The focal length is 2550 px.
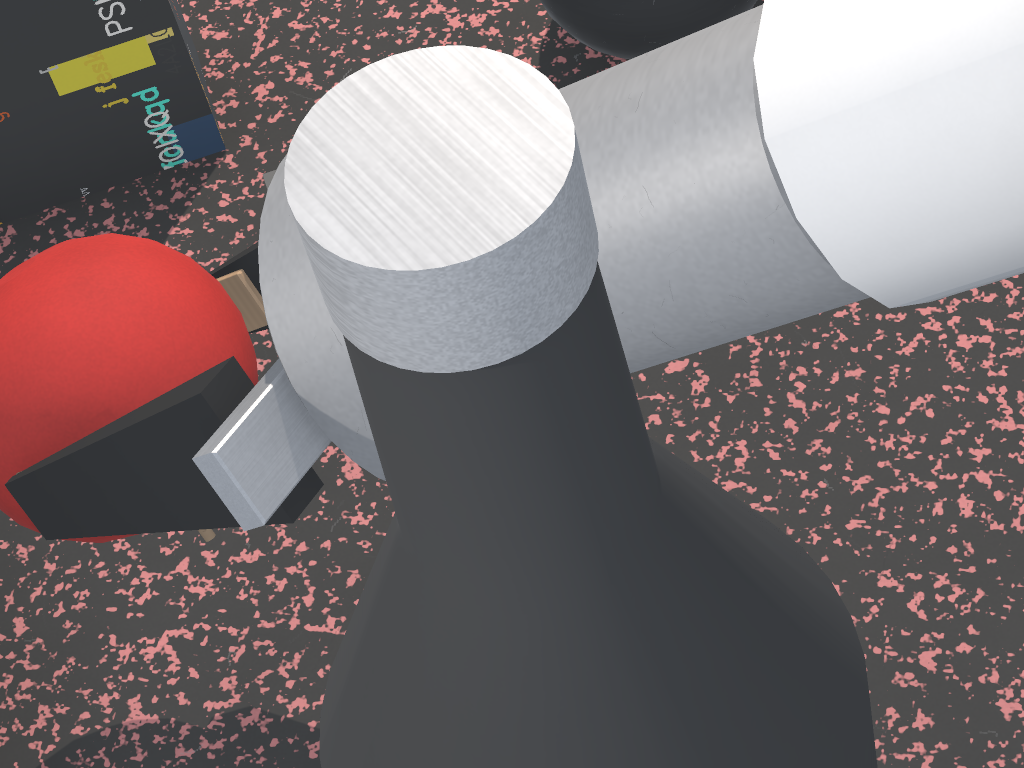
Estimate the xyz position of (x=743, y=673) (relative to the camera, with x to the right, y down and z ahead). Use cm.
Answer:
(2.9, 3.6, 31.7)

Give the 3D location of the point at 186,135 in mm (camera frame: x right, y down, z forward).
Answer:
(-86, -65, 672)

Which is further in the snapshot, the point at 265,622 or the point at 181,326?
the point at 265,622

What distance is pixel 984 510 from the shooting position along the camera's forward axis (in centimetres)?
57.5

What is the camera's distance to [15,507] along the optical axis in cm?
50.4

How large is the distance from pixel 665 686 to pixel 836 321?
31.5cm

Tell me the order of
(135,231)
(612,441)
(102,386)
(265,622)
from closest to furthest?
(612,441)
(102,386)
(265,622)
(135,231)

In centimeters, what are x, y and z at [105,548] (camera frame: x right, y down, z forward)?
(-9.7, 3.9, 61.0)

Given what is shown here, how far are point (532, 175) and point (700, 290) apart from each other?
6.17 inches

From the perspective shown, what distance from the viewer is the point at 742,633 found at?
317 mm

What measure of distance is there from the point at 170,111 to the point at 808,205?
0.313 meters

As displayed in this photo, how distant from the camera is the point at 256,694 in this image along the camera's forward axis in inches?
22.78

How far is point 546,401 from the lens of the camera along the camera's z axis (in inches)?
10.68

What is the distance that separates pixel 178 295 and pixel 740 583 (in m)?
0.210

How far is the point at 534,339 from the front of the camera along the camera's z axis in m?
0.262

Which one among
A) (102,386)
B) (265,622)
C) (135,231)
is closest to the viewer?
(102,386)

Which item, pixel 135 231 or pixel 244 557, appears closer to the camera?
pixel 244 557

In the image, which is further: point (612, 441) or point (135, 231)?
point (135, 231)

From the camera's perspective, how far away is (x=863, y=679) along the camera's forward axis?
0.343 metres

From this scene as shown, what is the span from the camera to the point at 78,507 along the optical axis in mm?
483

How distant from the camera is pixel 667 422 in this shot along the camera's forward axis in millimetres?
604

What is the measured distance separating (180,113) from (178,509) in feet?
0.728
